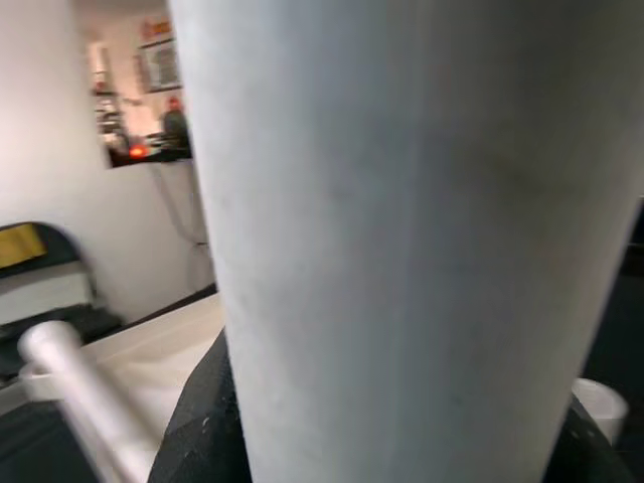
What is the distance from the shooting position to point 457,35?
39 millimetres

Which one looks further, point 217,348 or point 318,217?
point 217,348

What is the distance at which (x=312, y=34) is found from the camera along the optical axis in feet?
0.134

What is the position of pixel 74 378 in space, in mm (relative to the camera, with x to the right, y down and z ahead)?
(-267, 152, 423)

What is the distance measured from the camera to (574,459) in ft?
0.205

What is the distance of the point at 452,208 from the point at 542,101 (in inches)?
0.55

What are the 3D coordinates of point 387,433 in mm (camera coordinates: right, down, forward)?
(9, 28, 56)

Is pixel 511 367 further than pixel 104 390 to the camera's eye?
No

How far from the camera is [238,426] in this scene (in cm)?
6.4

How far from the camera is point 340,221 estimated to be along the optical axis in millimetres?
46

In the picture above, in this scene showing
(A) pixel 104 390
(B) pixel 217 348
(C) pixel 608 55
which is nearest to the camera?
(C) pixel 608 55

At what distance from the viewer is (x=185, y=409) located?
0.067 metres

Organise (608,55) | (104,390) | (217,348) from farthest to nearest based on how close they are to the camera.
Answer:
(104,390) > (217,348) > (608,55)

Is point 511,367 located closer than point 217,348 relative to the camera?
Yes

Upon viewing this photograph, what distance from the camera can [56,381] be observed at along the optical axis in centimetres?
43.0

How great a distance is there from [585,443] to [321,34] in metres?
0.072

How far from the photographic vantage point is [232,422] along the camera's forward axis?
2.52 inches

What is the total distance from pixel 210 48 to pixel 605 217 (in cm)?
5.1

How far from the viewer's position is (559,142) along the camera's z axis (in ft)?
0.138

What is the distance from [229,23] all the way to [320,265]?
2.9cm

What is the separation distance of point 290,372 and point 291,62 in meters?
0.040

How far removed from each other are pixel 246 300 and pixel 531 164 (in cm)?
4.0

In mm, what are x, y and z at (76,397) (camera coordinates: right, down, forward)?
(-257, 168, 411)
